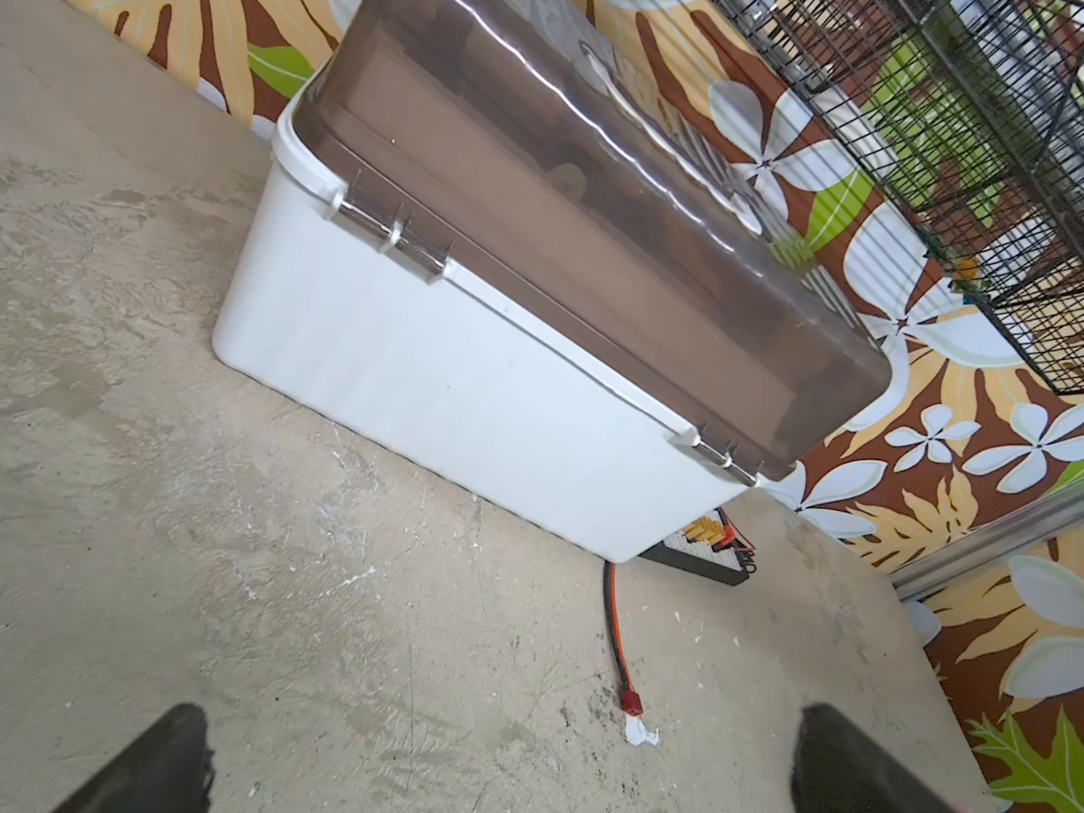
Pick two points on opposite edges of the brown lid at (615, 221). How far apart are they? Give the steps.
Physical span ≈ 30.4 cm
Edge pixels: (361, 6), (848, 418)
Span in the image = √((848 - 361)² + (418 - 6)²) = 638 px
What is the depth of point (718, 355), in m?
0.306
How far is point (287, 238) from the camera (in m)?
0.266
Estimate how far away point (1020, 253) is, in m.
0.531
